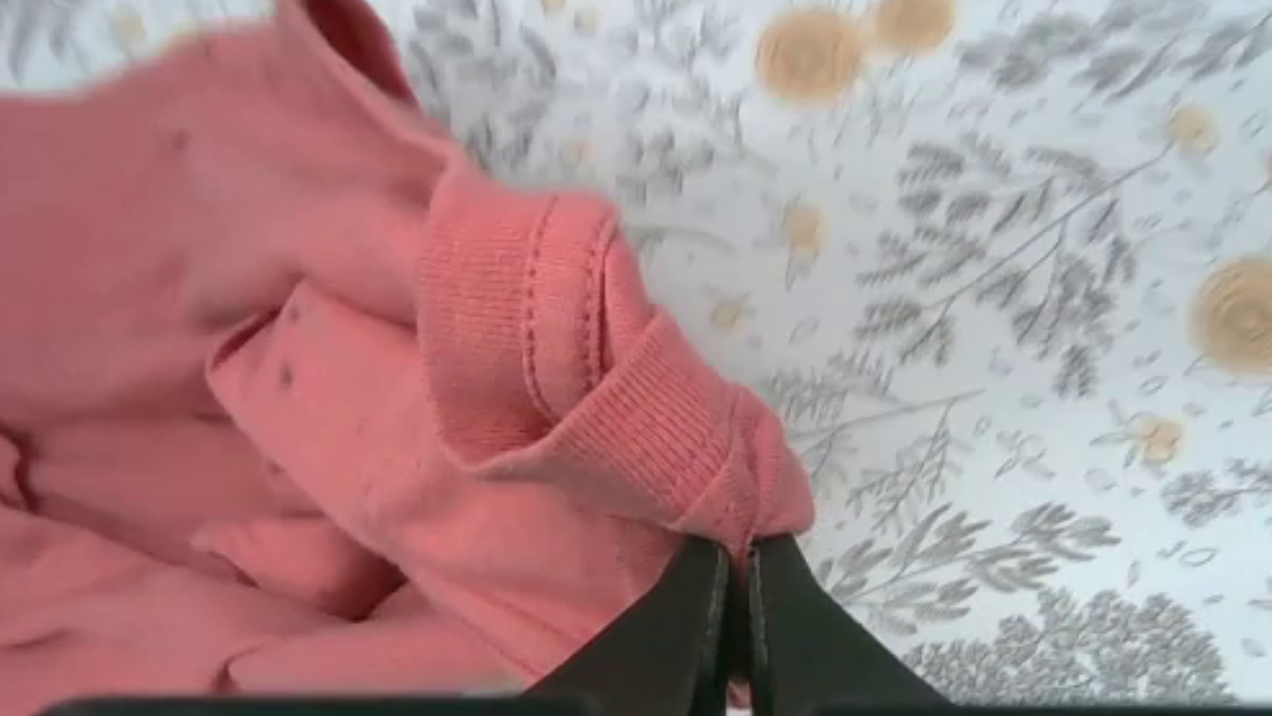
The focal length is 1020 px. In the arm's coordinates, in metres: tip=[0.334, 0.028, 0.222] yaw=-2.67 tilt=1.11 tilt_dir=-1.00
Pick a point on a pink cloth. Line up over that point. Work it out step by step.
Pink cloth: at (305, 405)
Where the gripper would land: (862, 589)
Offset right in the image ≈ -0.117 m
Offset up in the image ≈ 0.036 m
Image right, in the arm's axes = (cos(yaw), sin(yaw)) = (cos(-2.67), sin(-2.67)) = (-0.891, -0.454)
Image up, in the arm's axes = (-sin(yaw), cos(yaw)) = (0.454, -0.891)
Move = offset right × image right + offset up × image up = -0.117 × (-0.891, -0.454) + 0.036 × (0.454, -0.891) = (0.121, 0.021) m
Goal = tip + move = (0.334, 0.028) + (0.121, 0.021) = (0.455, 0.049) m
Length of the move = √(0.121² + 0.021²) = 0.123 m
Lined up before moving (within 0.02 m)? 0.123 ≥ 0.02, so no
